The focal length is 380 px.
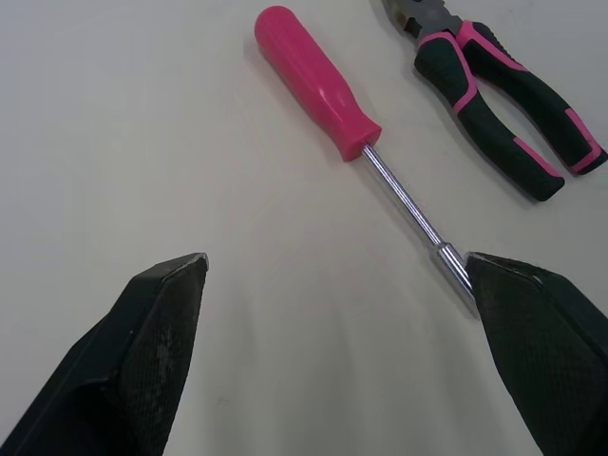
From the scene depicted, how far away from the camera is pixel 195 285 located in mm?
90

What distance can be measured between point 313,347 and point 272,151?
8.7 centimetres

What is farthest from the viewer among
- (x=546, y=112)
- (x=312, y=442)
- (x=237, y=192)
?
(x=546, y=112)

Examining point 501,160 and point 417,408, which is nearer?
point 417,408

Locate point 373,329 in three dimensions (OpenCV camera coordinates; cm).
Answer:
(2.6, 3.9, 14.6)

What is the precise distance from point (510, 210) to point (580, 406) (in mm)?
124

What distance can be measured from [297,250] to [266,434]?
0.068 meters

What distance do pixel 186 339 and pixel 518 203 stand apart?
6.15 inches

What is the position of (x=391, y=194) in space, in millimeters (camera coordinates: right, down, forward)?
(39, -16, 169)

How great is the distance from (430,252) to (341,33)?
0.413 ft

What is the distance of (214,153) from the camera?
0.166 metres

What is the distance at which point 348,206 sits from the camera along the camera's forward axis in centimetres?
16.4

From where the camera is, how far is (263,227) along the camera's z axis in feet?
0.512

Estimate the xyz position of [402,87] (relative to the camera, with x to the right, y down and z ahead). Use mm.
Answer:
(49, -72, 190)

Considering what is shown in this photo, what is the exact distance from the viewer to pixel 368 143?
0.561ft

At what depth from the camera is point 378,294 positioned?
151 millimetres

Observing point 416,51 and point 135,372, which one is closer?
point 135,372

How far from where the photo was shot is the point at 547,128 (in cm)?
18.6

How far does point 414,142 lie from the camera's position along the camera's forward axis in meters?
0.179

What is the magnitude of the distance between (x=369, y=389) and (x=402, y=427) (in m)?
0.017

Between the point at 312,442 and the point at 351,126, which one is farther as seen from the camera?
the point at 351,126

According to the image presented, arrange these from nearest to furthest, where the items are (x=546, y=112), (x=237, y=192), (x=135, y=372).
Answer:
(x=135, y=372) < (x=237, y=192) < (x=546, y=112)

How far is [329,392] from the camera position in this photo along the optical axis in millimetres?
136
